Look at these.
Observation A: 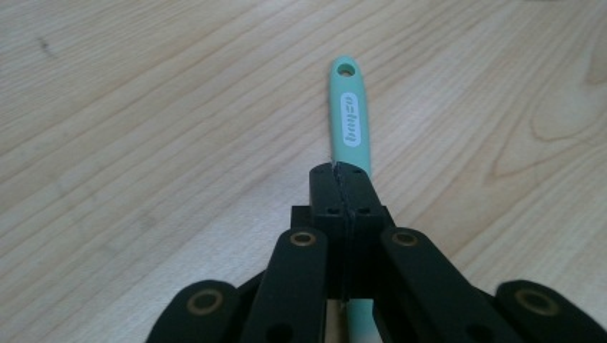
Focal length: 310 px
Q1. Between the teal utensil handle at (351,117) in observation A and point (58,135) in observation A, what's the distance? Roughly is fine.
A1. ~118 mm

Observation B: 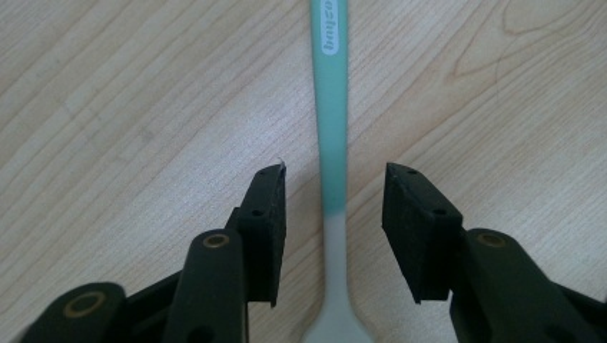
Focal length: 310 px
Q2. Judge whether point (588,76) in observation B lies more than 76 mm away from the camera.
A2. yes

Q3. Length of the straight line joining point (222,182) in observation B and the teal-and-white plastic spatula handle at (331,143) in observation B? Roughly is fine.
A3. ~50 mm

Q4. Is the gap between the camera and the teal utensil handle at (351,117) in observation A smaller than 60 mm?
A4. no

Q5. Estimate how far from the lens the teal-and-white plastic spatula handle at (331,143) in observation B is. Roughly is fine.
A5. ~130 mm

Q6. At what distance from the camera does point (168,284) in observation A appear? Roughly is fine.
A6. ~106 mm

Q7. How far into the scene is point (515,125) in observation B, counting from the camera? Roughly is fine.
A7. ~129 mm

